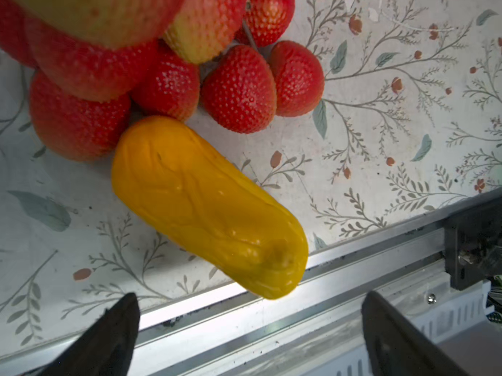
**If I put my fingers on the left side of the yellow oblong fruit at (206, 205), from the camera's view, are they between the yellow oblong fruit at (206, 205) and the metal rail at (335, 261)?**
No.

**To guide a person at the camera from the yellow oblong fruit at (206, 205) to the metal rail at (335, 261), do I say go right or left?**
Right.

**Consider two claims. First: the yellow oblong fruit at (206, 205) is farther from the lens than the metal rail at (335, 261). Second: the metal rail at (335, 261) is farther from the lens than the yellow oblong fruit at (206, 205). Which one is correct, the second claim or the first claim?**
The second claim.

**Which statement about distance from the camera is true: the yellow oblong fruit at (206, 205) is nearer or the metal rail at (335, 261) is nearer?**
The yellow oblong fruit is nearer.

